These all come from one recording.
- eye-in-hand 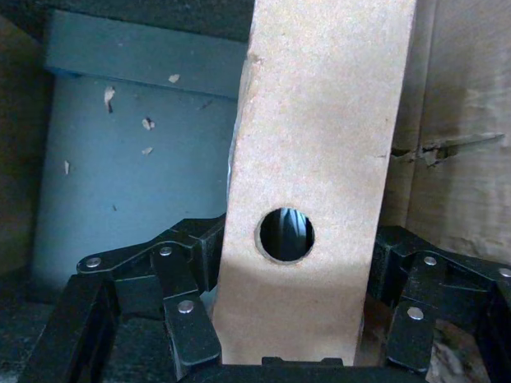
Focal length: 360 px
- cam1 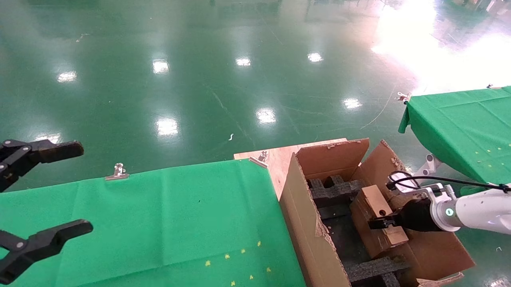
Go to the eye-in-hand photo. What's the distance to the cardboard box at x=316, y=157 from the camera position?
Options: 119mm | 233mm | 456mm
119mm

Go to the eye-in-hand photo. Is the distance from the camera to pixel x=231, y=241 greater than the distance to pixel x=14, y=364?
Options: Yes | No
No

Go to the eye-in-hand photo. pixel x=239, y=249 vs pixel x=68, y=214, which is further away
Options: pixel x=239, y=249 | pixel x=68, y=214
pixel x=68, y=214

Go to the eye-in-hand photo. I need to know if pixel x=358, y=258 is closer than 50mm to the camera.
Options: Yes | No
No

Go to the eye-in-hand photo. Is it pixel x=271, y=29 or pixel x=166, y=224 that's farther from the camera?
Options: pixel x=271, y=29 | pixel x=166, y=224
pixel x=166, y=224

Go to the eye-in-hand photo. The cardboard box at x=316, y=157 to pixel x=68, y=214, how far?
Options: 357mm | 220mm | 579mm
220mm

